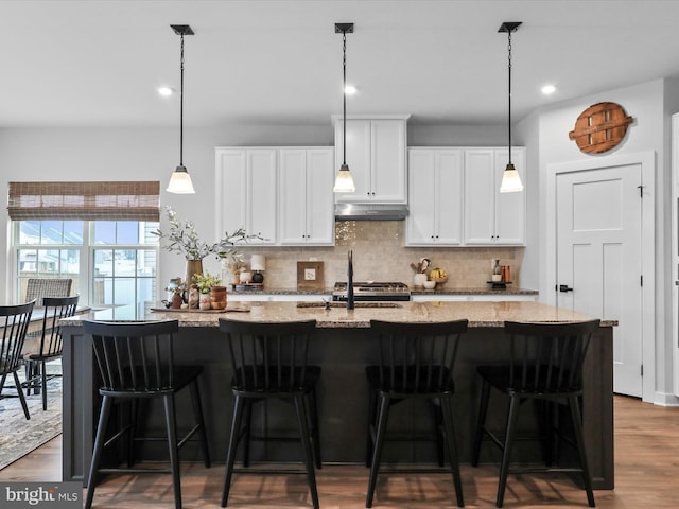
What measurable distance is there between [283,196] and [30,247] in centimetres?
300

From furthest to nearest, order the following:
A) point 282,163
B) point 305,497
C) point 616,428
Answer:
point 282,163 > point 616,428 > point 305,497

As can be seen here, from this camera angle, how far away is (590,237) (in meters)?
4.25

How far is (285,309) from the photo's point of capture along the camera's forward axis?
116 inches

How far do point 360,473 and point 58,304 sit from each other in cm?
278

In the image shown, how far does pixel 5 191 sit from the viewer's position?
5340 mm

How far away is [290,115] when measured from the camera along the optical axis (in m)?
4.83

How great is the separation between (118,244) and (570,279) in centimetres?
472

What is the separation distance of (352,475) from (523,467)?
3.16 ft

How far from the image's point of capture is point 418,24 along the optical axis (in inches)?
118

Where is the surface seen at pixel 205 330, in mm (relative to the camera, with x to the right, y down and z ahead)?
(-748, 423, 2668)

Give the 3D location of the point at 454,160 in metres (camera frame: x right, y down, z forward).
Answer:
(1.18, -0.96, 4.92)

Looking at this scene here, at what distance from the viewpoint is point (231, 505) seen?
232 centimetres

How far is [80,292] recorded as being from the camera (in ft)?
17.6

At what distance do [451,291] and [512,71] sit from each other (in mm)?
2044

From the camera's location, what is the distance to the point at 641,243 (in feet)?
13.0

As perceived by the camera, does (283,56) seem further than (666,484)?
Yes

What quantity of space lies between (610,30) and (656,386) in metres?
2.76

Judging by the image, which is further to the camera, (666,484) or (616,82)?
(616,82)

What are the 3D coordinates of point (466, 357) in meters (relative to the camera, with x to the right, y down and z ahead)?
(0.71, 0.58, 2.68)

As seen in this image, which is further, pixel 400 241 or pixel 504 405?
pixel 400 241

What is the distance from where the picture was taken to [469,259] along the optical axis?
5215mm

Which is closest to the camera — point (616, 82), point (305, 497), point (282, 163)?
point (305, 497)
